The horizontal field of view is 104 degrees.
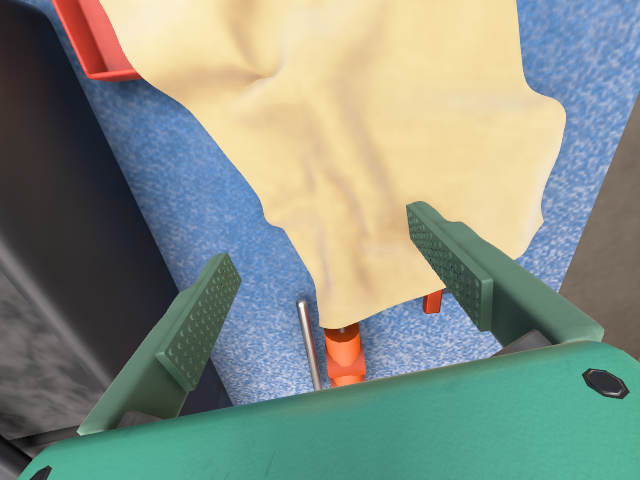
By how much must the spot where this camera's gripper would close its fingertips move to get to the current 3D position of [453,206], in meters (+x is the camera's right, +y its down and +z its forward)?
(0.091, -0.026, 0.022)

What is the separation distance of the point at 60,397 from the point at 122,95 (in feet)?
1.069

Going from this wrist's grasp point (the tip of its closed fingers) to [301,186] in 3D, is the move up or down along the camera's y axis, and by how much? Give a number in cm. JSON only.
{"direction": "up", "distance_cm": 4.1}

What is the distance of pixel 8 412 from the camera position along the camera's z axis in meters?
0.283

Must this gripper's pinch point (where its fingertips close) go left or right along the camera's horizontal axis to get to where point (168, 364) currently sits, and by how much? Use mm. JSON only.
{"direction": "left", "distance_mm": 52}

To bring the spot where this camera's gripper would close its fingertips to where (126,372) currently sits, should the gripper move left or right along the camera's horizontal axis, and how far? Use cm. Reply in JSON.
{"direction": "left", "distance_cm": 6.1}

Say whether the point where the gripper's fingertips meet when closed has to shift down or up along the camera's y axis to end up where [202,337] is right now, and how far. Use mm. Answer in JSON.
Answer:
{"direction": "down", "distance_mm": 38}

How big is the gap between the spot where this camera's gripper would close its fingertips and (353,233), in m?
0.046

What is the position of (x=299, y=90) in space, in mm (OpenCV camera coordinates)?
(-11, -80, 134)

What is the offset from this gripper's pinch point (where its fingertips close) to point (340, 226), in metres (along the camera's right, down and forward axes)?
(0.016, -0.013, 0.035)

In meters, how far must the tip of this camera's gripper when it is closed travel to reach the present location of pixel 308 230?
0.055

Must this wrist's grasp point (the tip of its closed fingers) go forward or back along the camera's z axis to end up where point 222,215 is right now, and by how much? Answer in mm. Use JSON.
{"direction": "forward", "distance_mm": 55}

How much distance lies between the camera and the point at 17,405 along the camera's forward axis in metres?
0.277

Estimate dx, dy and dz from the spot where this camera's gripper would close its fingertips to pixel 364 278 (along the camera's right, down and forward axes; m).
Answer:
(0.037, 0.028, 0.054)

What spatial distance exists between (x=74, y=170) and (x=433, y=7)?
0.229 m

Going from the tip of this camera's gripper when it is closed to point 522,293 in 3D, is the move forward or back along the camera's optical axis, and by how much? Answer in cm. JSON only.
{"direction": "back", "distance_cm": 8.1}

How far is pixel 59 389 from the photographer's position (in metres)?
0.266

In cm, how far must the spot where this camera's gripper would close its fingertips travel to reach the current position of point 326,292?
8.3

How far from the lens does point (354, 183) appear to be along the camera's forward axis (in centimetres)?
15.2

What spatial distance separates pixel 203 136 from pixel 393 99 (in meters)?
0.129
